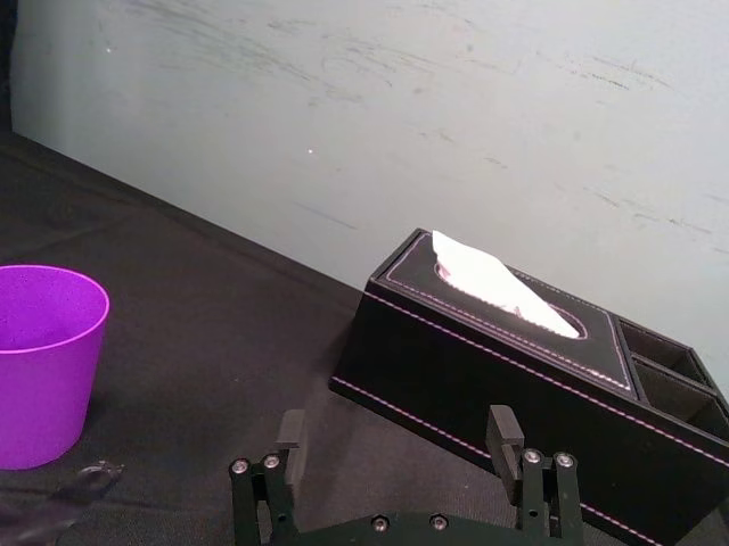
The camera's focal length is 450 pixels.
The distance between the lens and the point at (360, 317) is 296 mm.
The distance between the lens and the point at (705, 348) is 611 mm.
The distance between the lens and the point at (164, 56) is 720 mm.
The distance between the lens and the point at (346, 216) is 712 mm.
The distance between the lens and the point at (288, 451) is 156 mm.
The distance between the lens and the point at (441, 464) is 295 mm.
